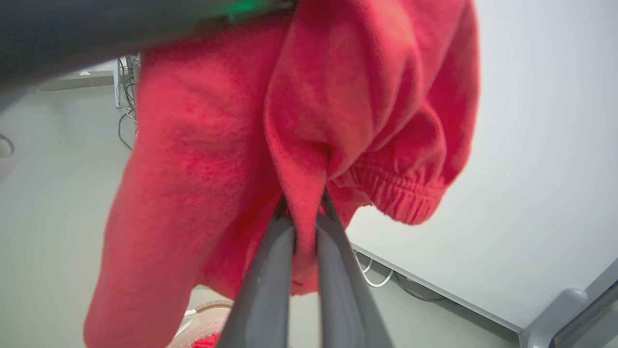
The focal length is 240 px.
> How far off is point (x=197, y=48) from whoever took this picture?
It's 73 millimetres away.
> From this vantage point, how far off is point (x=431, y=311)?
I'd say 626 millimetres.
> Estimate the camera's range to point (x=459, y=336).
Approximately 571 millimetres.
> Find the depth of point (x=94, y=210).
761 millimetres from the camera.
